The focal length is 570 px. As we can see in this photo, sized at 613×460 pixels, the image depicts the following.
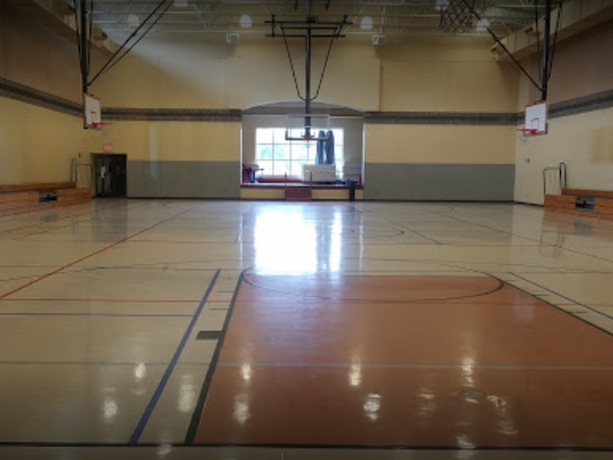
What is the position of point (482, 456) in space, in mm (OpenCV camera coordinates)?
(698, 899, 2291)

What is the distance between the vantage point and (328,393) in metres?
2.90

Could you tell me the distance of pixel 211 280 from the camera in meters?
5.84

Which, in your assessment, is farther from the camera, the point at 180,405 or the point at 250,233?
the point at 250,233

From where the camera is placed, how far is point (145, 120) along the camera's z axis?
21.8 metres

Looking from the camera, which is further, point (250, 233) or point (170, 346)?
point (250, 233)

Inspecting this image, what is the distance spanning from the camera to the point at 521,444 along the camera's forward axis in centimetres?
240

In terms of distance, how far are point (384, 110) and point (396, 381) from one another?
20.1m

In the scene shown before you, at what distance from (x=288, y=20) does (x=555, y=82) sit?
9.56 metres

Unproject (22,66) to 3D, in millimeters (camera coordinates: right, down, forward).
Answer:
(-7958, -4585, 15610)

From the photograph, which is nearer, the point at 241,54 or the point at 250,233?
the point at 250,233

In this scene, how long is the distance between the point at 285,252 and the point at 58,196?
1188 cm

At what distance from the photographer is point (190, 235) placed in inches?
395

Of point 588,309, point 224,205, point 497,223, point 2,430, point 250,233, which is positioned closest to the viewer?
point 2,430

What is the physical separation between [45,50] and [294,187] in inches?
401

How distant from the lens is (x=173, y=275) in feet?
20.2

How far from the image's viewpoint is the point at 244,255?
7.64 m

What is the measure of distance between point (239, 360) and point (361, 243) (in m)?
6.01

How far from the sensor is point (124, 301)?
4860 millimetres

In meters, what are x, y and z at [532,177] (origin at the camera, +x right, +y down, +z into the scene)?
(8.36, -1.95, 21.48)

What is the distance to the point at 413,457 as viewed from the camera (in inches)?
89.5

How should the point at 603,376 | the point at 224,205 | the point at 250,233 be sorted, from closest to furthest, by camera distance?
the point at 603,376 < the point at 250,233 < the point at 224,205

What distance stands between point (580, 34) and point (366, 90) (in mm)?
7382
